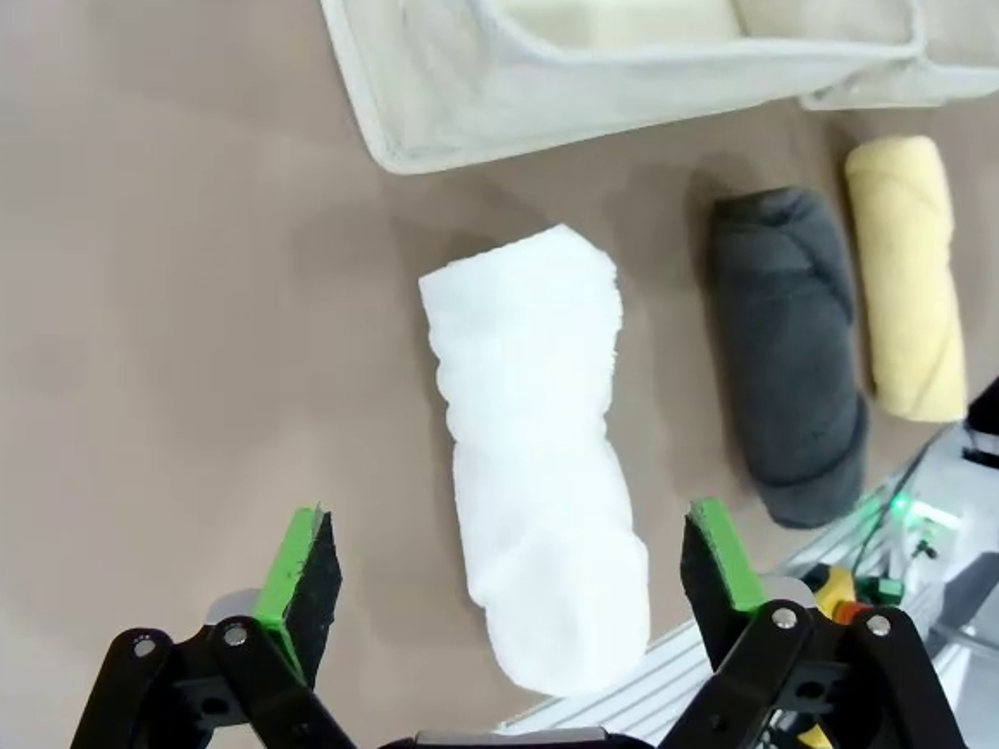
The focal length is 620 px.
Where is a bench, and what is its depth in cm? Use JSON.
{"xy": [174, 355], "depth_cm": 24.6}
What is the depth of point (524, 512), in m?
0.252
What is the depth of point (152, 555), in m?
0.244
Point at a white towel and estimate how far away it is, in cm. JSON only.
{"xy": [527, 439], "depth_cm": 24.9}
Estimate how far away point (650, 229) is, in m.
0.344
